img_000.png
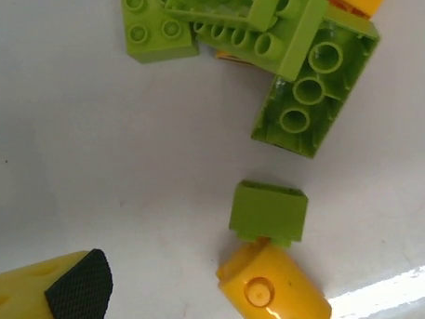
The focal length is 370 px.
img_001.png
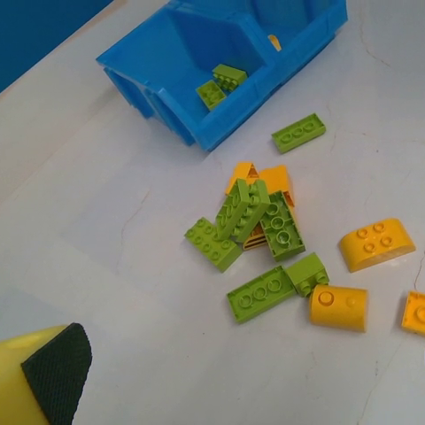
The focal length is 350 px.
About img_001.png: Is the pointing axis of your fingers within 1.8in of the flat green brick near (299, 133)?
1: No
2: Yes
1: No
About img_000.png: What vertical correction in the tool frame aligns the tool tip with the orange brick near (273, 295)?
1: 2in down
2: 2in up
1: 2in down
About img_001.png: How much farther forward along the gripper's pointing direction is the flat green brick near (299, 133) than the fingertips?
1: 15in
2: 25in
1: 15in
